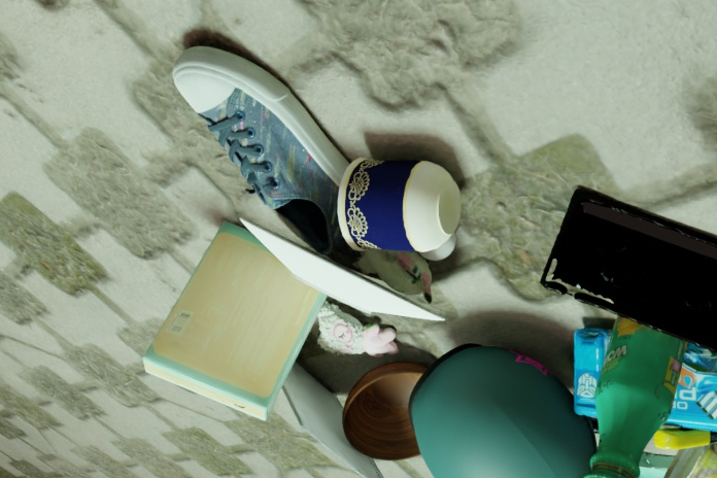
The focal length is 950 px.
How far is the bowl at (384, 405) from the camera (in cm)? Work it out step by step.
Edges: (387, 362), (387, 461)
Actual size ≈ 12.5 cm
Size in pixels = 461 - 362 = 99 px
Distance from the camera = focal length · actual size / size in pixels = 950 · 12.5 / 99 = 119.9 cm
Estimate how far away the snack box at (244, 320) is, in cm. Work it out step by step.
Edges: (252, 234), (174, 384)
Actual size ≈ 18.7 cm
Size in pixels = √((252 - 174)² + (384 - 234)²) = 169 px
Distance from the camera = focal length · actual size / size in pixels = 950 · 18.7 / 169 = 105.1 cm
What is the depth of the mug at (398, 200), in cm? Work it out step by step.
Edges: (336, 206), (461, 206)
Actual size ≈ 11.3 cm
Size in pixels = 461 - 336 = 125 px
Distance from the camera = focal length · actual size / size in pixels = 950 · 11.3 / 125 = 85.9 cm
